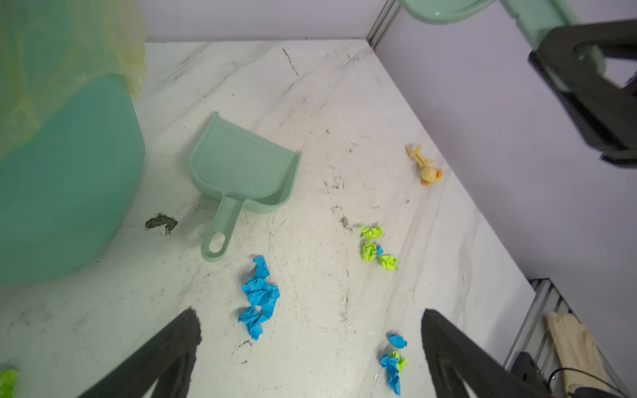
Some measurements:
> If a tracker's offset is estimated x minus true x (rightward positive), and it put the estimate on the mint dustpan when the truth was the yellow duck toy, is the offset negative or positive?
negative
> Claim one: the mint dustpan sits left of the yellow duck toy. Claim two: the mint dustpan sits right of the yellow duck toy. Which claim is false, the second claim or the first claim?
the second claim
